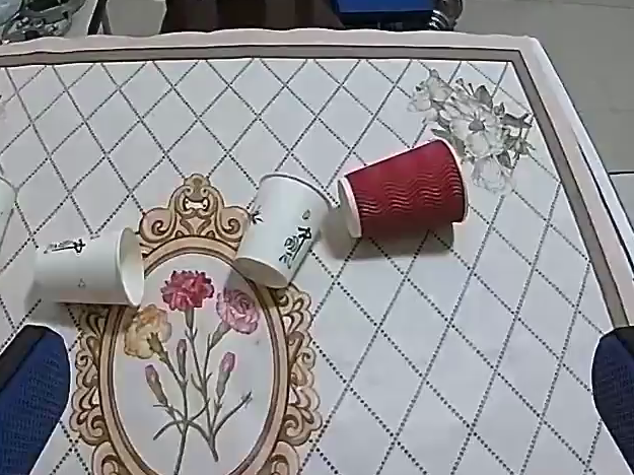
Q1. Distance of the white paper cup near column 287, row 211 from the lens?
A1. 56.9 cm

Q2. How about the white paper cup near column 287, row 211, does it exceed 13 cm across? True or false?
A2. false

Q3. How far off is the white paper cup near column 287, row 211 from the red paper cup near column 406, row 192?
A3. 11.4 cm

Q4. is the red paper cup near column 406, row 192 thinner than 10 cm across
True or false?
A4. true

